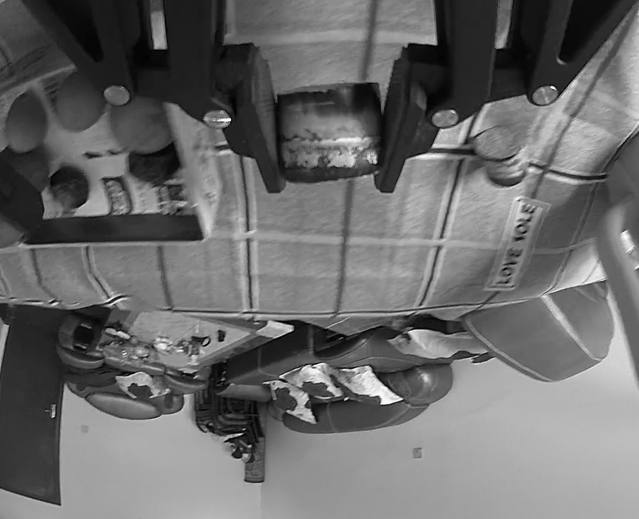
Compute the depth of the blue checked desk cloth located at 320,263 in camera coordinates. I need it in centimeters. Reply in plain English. It's about 28cm away.
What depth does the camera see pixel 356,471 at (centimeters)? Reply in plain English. Roughly 261cm from the viewpoint.
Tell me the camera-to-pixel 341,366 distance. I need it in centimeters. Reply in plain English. Roughly 200cm.
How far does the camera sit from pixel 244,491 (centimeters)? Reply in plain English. Depth: 351cm.
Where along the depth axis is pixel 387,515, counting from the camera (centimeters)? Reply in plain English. The depth is 218cm.
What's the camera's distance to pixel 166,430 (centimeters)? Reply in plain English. About 333cm from the camera.
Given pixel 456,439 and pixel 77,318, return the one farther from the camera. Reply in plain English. pixel 77,318
